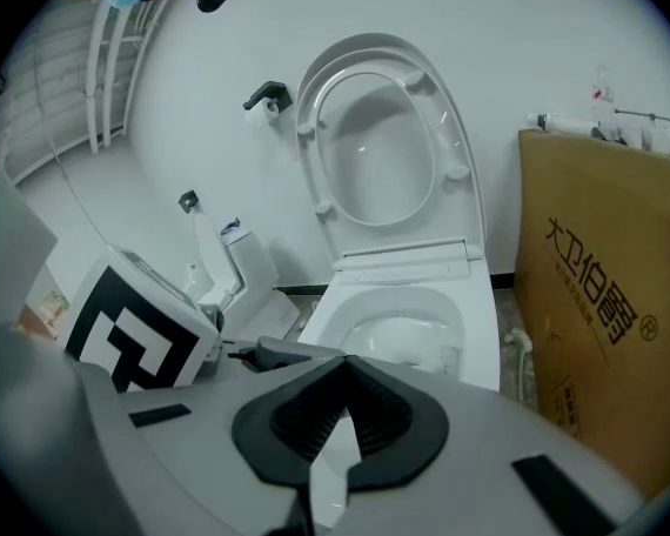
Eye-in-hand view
1. Is the bowl at (402, 322) less than 600 millimeters away from where the picture was taken? Return a boolean.
true
2. Depth to point (373, 381), please. Answer in millimetres. A rough figure will do.
75 millimeters
3. Please report the distance between the lens and point (245, 227). Answer in millimetres. A rough figure will do.
931 millimeters
4. Which would the camera see as farther away: point (450, 236) or point (227, 372)?
point (450, 236)
5. Give me the range from the camera to point (382, 134). Answer in millimetres. A rough figure will do.
337 millimeters
6. how far away is point (325, 369) from the camera in this shot
Answer in millimetres. A rough figure will do.
87 millimeters
7. How far does point (325, 369) sit from the bowl at (402, 322) (millimetres)? A rough figure will do.
400 millimeters
8. how far apart point (245, 227) and point (382, 134)
Answer in millimetres. A rough figure will do.
853 millimeters
